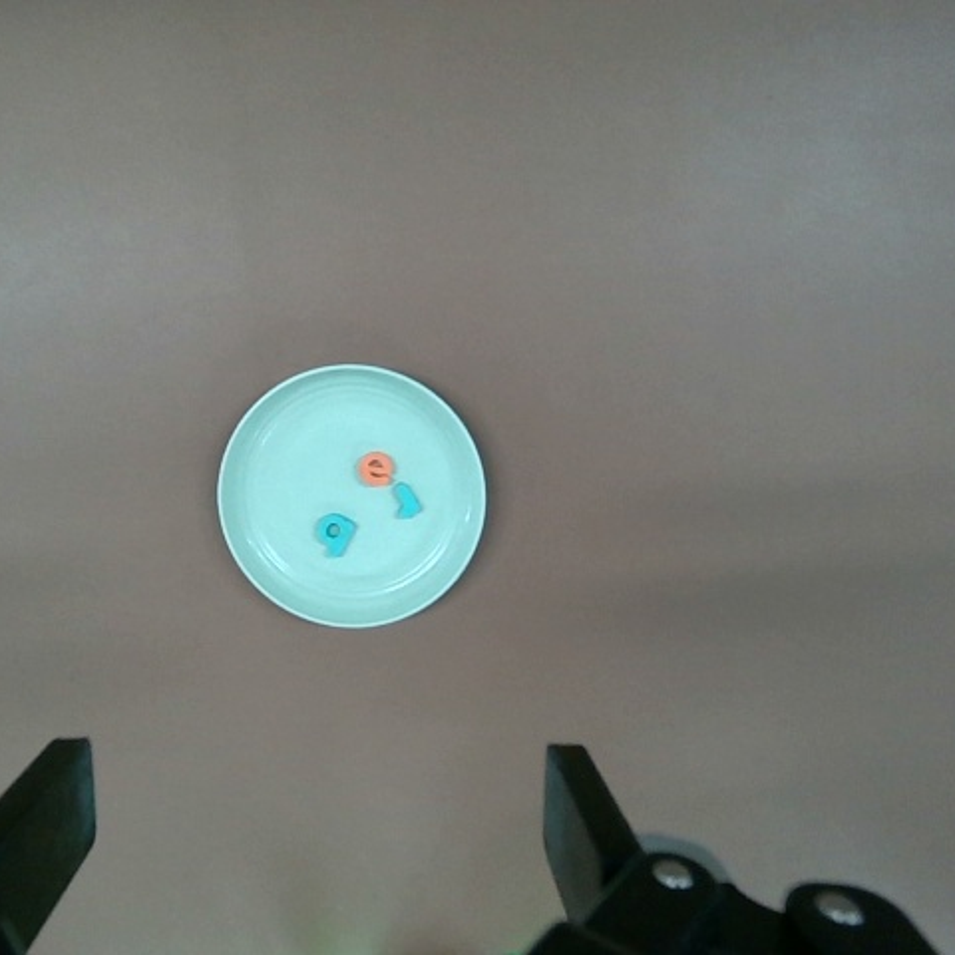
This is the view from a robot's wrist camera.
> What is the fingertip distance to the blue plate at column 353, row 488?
427mm.
